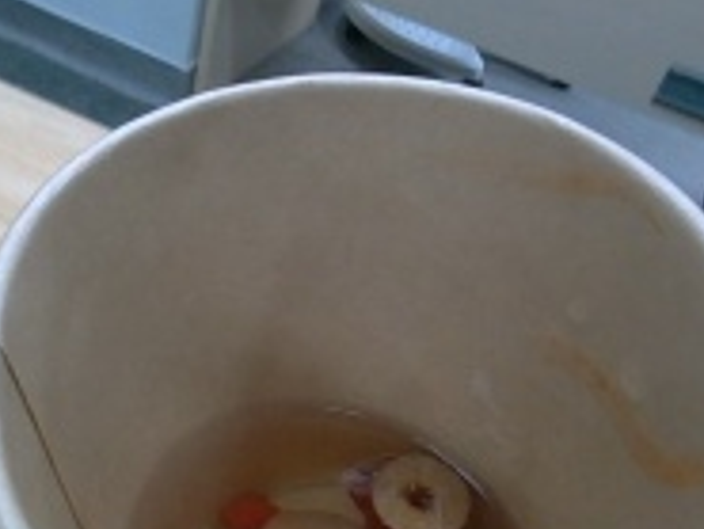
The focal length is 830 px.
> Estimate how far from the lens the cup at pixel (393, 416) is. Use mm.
Measured from the camera, the cup at pixel (393, 416) is 143 millimetres away.
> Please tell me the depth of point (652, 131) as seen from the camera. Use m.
In this image, the depth of point (652, 131) is roughly 1.990 metres.
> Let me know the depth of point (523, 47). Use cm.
The range from the camera to point (523, 47) is 141.9 centimetres.
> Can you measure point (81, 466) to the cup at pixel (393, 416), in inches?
The distance separating point (81, 466) and the cup at pixel (393, 416) is roughly 2.5 inches.
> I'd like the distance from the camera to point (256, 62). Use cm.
Point (256, 62) sits 185.1 centimetres from the camera.
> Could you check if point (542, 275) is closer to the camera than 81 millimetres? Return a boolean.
False
